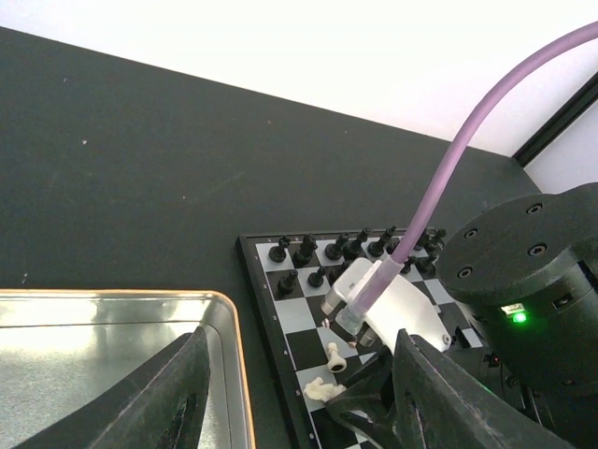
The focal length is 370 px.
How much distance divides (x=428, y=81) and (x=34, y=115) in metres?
0.608

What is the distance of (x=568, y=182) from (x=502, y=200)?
0.766ft

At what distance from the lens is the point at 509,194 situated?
699 millimetres

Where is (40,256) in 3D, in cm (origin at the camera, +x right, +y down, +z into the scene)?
(-21.1, 2.4, 29.3)

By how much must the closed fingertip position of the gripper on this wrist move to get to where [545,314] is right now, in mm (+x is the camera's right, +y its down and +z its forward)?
(82, -3, 26)

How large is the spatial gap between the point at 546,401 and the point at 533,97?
774 millimetres

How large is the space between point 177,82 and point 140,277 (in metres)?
0.326

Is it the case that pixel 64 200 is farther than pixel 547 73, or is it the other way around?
pixel 547 73

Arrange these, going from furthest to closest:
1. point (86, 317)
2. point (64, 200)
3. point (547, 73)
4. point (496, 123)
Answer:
point (496, 123) > point (547, 73) > point (64, 200) > point (86, 317)

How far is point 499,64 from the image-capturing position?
667mm

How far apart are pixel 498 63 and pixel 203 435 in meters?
0.743

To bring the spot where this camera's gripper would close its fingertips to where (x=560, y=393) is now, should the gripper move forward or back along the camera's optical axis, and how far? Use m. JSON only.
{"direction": "forward", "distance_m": 0.042}

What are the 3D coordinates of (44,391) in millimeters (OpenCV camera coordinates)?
(-169, 109, 239)

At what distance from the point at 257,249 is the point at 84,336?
16.1 cm

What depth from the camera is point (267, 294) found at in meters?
0.333

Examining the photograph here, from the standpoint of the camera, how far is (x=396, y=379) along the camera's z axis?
0.303 feet

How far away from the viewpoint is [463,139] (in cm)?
17.2

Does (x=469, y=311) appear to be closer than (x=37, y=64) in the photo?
Yes

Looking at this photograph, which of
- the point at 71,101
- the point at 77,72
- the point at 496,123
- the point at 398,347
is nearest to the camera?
the point at 398,347

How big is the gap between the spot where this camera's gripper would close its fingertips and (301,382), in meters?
0.217

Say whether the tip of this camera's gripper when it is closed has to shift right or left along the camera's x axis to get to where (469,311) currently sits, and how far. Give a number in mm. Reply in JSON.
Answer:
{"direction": "right", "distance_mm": 64}

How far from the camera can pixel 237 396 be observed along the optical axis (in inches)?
9.60

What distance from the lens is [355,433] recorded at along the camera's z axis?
0.282 m

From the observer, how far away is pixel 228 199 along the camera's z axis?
0.411 meters

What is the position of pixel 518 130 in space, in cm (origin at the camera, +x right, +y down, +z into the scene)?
(48.7, -21.6, 81.3)

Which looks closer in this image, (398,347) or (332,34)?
(398,347)

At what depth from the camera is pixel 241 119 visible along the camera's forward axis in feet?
1.713
